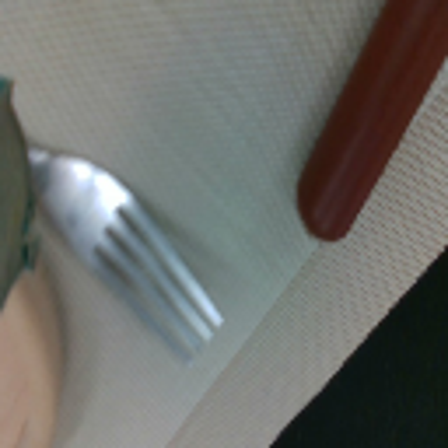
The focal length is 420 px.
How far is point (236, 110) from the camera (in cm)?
11.7
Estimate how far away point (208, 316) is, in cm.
15.0
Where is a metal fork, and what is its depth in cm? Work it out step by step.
Position in the image: (106, 225)
Edges: (92, 266), (152, 218)
Size in pixels = sqrt((152 - 92)^2 + (266 - 218)^2) = 77 px
Actual size ≈ 2.5 cm
Distance = focal length * actual size / size in pixels = 420 * 2.5 / 77 = 13.6 cm
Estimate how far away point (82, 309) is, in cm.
15.0
